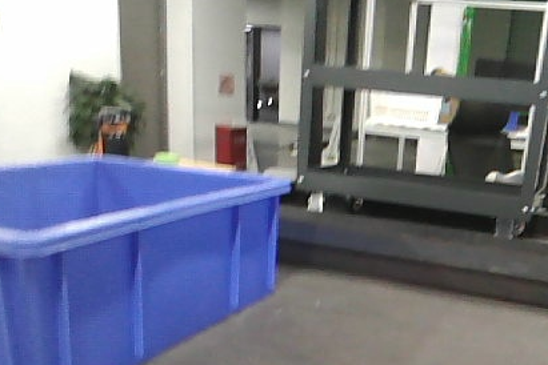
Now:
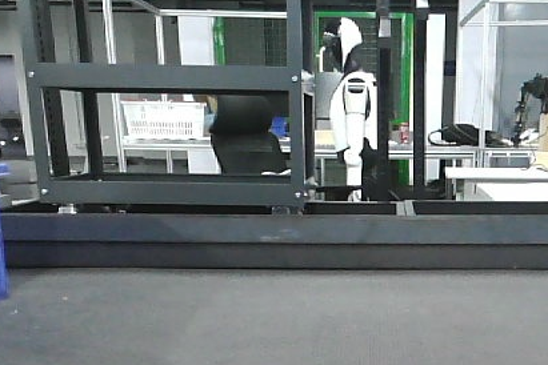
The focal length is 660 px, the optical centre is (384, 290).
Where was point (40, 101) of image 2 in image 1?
[309, 99]
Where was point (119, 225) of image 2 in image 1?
[367, 237]
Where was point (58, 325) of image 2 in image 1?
[310, 330]
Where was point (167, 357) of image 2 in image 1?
out of view
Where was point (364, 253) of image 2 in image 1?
out of view
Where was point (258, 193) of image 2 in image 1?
[486, 204]
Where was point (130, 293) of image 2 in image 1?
[368, 304]
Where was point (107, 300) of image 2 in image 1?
[349, 308]
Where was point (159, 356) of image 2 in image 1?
out of view
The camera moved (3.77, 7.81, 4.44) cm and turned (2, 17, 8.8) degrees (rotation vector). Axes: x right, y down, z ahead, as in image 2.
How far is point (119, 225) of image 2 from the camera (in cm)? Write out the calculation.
In image 1: (367, 237)
Lens distortion: small
Corrected for the turn = (367, 237) rotated by (-2, -17, -8.8) degrees = (158, 277)
Parallax in y = 277 - 225 = 52 px
Pixels from centre = 277 - 290 = -13 px
Depth = (focal length * move down - pixels from centre * move ahead) / parallax = (660 * 7.81 - (-13) * 4.44) / 52 = (5154.6 - (-57.72)) / 52 = 5212.32 / 52 = 100.2 cm
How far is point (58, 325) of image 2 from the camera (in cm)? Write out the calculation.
In image 1: (310, 330)
Lens distortion: small
Corrected for the turn = (310, 330) rotated by (-2, -17, -8.8) degrees = (108, 385)
Parallax in y = 385 - 325 = 60 px
Pixels from centre = 385 - 290 = 95 px
Depth = (focal length * move down - pixels from centre * move ahead) / parallax = (660 * 7.81 - 95 * 4.44) / 60 = (5154.6 - 421.8) / 60 = 4732.8 / 60 = 78.9 cm
